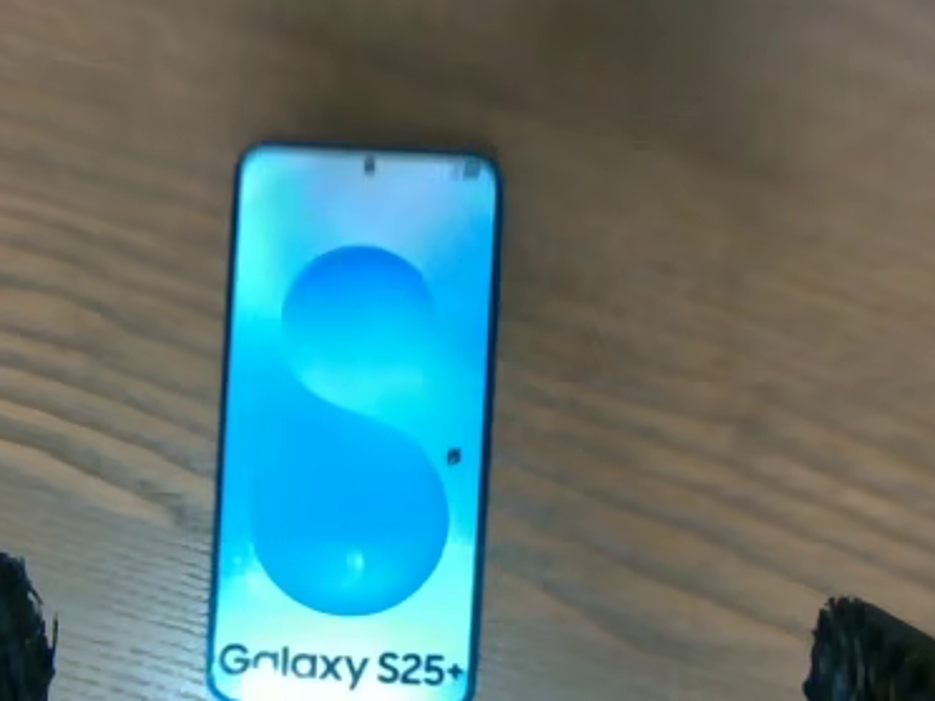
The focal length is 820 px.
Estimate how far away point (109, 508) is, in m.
0.235
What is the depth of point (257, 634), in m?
0.226
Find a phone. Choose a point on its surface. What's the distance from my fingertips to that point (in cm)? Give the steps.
Where the fingertips would meet: at (419, 642), depth ≈ 9.5 cm
Phone: at (353, 468), depth ≈ 22.6 cm
Forward = object depth - fingertip depth = 22.6 - 9.5 = 13.1 cm
Right of the fingertips ≈ -2.0 cm
Down from the fingertips ≈ -0.2 cm
Straight-line distance = √(forward² + right² + down²) = √(13.1² + (-2.0)² + (-0.2)²) = 13.3 cm
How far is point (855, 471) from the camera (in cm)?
24.1
